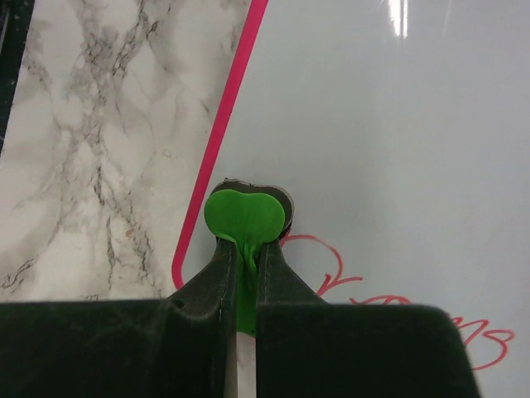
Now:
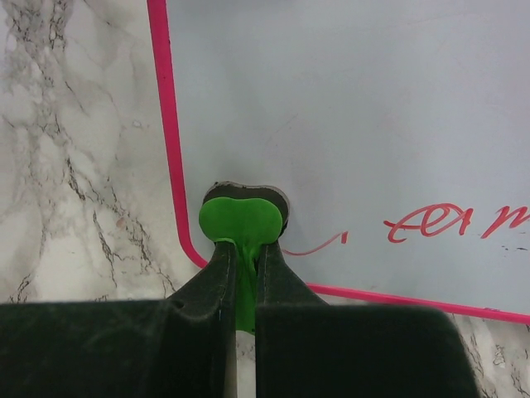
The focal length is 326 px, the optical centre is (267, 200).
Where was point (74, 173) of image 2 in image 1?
[101, 180]
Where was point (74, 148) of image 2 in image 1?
[108, 159]
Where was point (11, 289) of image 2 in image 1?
[11, 269]
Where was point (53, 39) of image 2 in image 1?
[116, 68]
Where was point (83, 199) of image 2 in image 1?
[102, 204]
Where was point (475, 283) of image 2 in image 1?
hidden
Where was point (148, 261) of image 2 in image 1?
[145, 273]
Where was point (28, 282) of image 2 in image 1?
[29, 265]
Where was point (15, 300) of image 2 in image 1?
[11, 279]
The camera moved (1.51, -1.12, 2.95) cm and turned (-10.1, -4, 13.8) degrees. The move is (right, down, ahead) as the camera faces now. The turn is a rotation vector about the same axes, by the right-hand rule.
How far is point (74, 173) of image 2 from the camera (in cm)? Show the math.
Same point in image 1: (101, 180)
Lens distortion: small
With the camera's turn undone = (101, 180) rotated by (10.1, 4, -13.8) degrees = (119, 161)
Parallax in x = 119 - 74 = 45 px
Pixels from centre = 119 - 267 = -148 px
Depth = (focal length * move right - pixels from centre * move ahead) / parallax = (326 * 1.51 - (-148) * 2.95) / 45 = (492.26 - (-436.6)) / 45 = 928.86 / 45 = 20.6 cm
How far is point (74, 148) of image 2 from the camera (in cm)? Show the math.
Same point in image 1: (108, 159)
Lens distortion: small
With the camera's turn undone = (108, 159) rotated by (10.1, 4, -13.8) degrees = (119, 139)
Parallax in x = 119 - 74 = 45 px
Pixels from centre = 119 - 267 = -148 px
Depth = (focal length * move right - pixels from centre * move ahead) / parallax = (326 * 1.51 - (-148) * 2.95) / 45 = (492.26 - (-436.6)) / 45 = 928.86 / 45 = 20.6 cm
